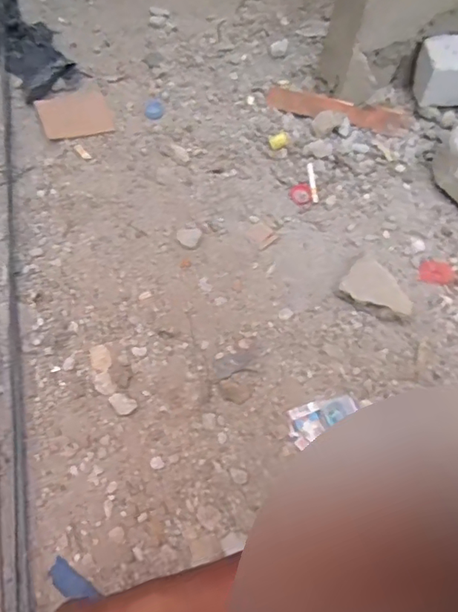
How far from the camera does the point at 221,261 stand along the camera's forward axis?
0.69 metres

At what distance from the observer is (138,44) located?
0.88 meters

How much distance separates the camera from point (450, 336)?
0.65 metres

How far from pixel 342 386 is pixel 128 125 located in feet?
1.70

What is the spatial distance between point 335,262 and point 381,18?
343mm

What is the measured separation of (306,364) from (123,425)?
0.763 feet

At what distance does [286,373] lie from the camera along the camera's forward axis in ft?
2.06

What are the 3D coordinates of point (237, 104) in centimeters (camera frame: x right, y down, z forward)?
(1.4, -33.8, 84.1)

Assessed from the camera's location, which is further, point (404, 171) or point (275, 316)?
point (404, 171)

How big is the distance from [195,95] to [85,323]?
447 mm

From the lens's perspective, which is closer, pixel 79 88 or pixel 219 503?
pixel 219 503

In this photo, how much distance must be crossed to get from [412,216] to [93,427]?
52.6 cm

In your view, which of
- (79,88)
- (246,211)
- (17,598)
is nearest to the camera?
(17,598)

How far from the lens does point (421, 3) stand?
69.3 centimetres

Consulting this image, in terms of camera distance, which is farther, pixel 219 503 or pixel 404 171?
pixel 404 171

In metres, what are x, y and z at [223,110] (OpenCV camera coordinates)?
(-0.010, -0.326, 0.834)

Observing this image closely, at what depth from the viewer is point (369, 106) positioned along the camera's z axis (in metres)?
0.81

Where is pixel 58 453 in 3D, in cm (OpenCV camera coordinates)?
(-19.2, 16.6, 56.6)

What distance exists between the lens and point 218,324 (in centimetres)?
65.4

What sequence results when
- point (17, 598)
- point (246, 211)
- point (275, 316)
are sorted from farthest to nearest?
point (246, 211), point (275, 316), point (17, 598)

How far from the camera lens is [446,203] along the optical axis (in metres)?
0.74

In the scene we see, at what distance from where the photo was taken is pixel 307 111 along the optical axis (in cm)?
82.3

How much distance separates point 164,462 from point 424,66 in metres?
0.68
